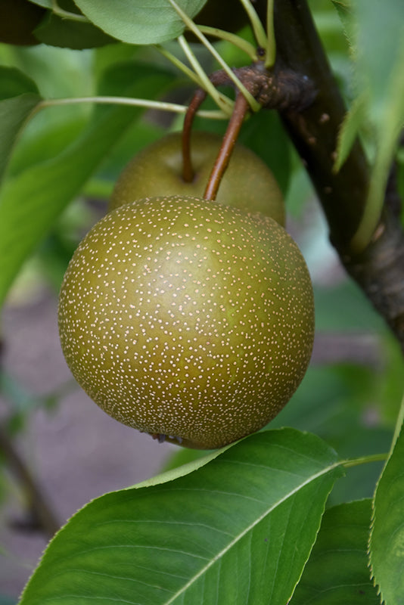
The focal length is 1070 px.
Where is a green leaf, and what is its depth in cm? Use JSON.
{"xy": [71, 33], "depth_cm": 36.1}
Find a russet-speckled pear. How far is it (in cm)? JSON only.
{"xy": [188, 318], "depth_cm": 31.3}
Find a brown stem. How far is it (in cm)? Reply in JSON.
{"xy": [227, 146], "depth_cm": 33.9}
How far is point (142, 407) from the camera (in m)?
0.326
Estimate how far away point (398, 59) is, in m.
0.212
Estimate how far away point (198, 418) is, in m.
0.327
